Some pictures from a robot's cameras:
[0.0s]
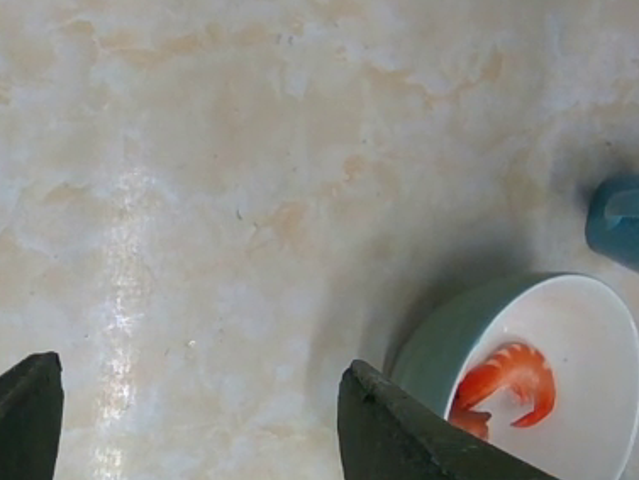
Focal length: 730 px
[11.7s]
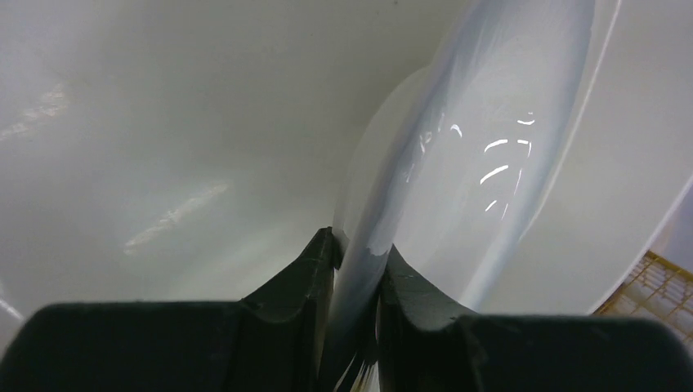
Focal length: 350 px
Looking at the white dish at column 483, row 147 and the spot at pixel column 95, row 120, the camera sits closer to the spot at pixel column 95, row 120.
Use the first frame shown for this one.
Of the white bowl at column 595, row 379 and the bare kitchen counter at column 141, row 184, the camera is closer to the bare kitchen counter.
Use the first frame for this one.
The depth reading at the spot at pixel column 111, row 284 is 324 millimetres.
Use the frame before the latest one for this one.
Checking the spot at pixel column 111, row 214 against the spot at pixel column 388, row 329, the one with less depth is the spot at pixel column 111, row 214.
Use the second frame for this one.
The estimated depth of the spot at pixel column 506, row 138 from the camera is 192 millimetres.
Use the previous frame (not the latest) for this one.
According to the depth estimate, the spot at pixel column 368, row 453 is 123 millimetres from the camera.
